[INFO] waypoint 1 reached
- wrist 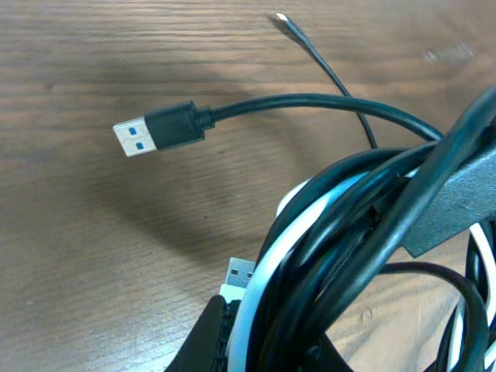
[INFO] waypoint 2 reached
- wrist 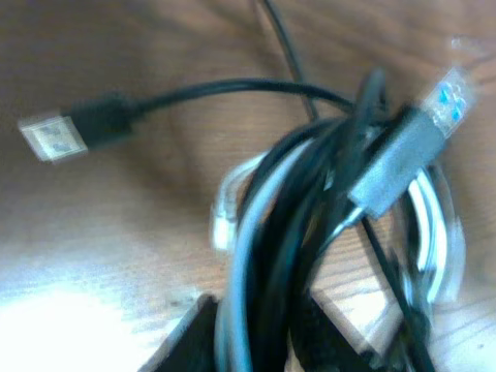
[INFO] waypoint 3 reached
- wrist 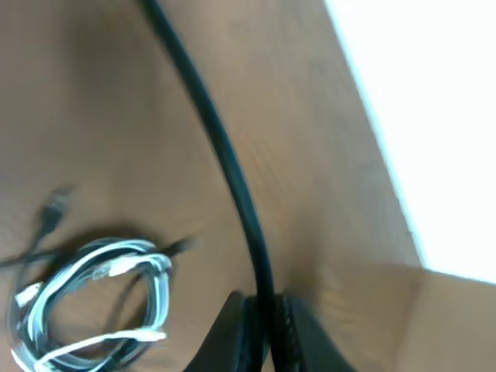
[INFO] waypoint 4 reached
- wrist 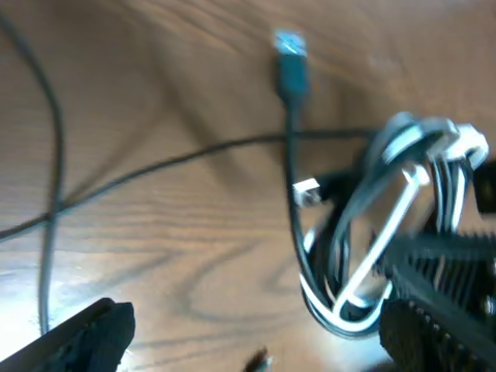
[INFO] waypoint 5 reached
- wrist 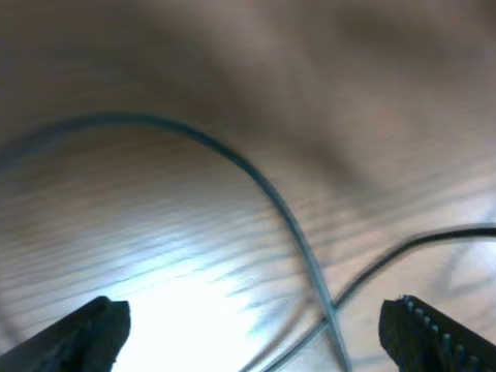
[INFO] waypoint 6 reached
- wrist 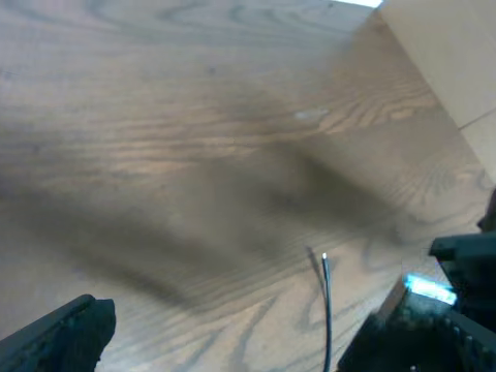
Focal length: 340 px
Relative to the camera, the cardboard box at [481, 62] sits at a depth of 73.7 centimeters.
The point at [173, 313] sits 32.7 centimeters from the camera.
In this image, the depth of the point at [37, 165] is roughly 32.6 centimeters.
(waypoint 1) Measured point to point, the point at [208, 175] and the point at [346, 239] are 17.9 centimeters apart.
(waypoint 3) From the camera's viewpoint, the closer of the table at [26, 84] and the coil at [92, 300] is the table.
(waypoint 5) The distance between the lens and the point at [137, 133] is 15.8 centimeters.
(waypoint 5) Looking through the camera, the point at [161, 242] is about 16.5 centimeters away.
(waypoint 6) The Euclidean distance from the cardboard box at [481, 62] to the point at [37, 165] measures 87.8 centimeters.
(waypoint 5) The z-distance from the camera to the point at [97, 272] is 15.6 centimeters.
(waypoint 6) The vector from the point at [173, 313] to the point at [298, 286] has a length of 15.5 centimeters.
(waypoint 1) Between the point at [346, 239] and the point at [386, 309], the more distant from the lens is the point at [386, 309].
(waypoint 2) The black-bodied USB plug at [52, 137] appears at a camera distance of 14.3 centimeters.
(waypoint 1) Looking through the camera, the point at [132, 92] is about 25.1 centimeters away.
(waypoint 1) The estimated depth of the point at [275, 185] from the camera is 26.7 centimeters.
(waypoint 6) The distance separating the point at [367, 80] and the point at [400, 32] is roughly 26.8 centimeters.
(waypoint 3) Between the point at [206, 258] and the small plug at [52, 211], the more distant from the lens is the point at [206, 258].
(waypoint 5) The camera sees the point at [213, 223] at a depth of 17.2 centimeters.
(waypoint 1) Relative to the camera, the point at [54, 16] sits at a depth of 24.7 centimeters.
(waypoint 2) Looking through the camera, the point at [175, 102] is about 16.9 centimeters away.
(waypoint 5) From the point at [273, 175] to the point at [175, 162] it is 5.2 centimeters.
